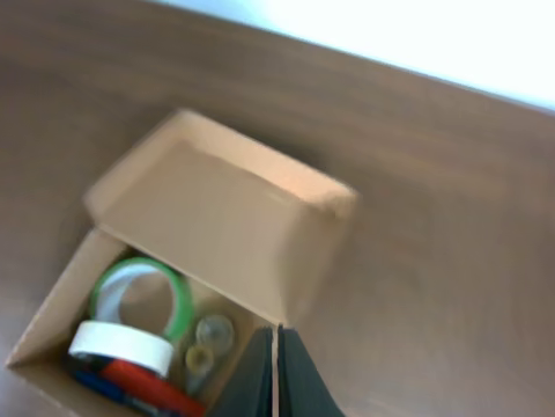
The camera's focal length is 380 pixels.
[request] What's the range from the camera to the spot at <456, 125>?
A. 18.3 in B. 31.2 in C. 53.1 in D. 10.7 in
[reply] A
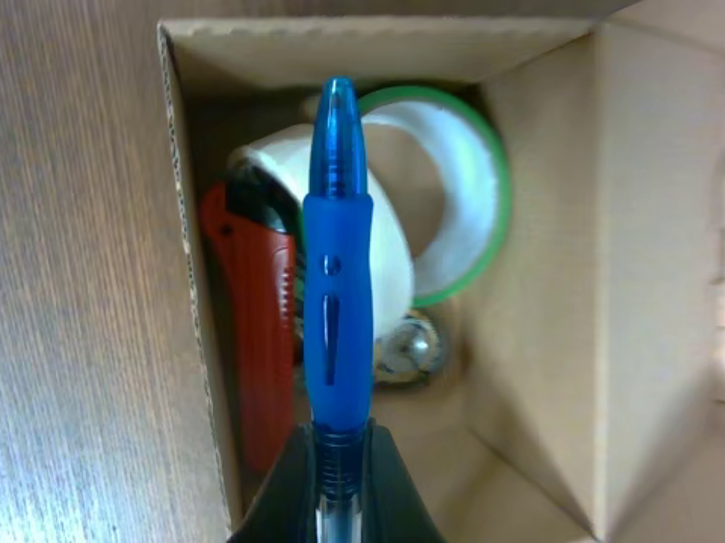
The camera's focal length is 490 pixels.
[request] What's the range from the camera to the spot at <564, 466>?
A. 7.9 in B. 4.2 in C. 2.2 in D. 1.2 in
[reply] A
